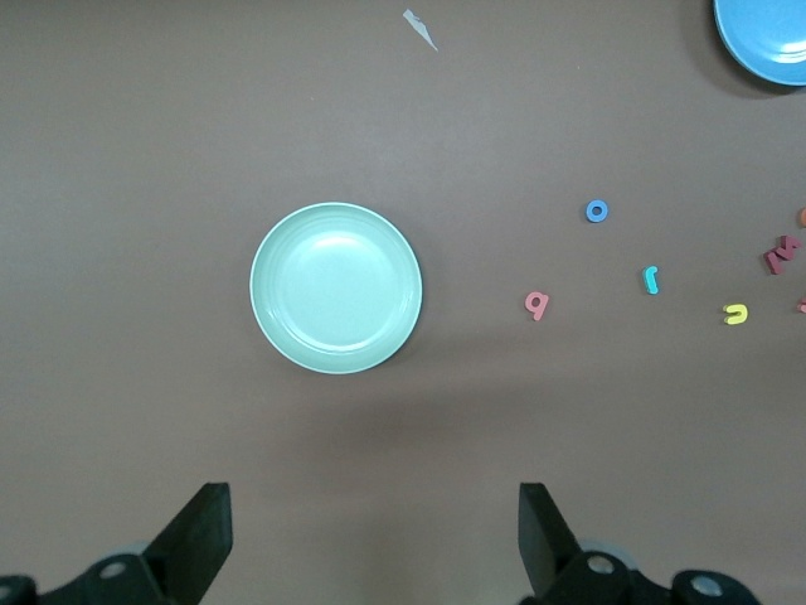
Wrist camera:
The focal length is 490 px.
Edge to edge, the green plate spans one hundred ninety-eight millimetres.
